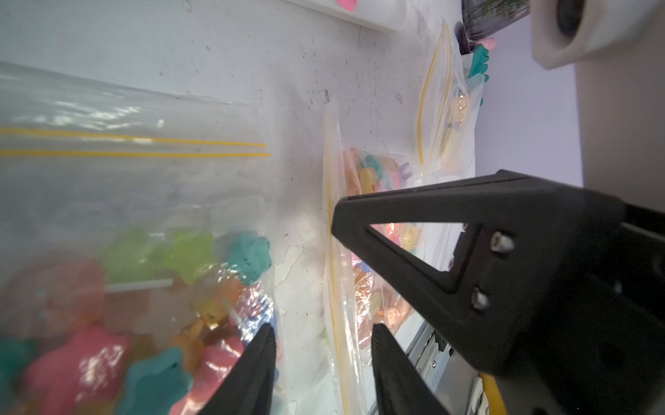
nearer to lens (the spot at pixel (269, 113) / the spot at pixel (118, 57)): the spot at pixel (118, 57)
the spot at pixel (495, 208) camera distance: 7.8 centimetres
the spot at pixel (131, 102) camera range: 8.8 centimetres
the spot at pixel (118, 262) observed depth: 8.3 centimetres
the spot at pixel (187, 337) distance to camera: 9.6 centimetres
the spot at pixel (163, 185) distance from lens: 9.5 centimetres
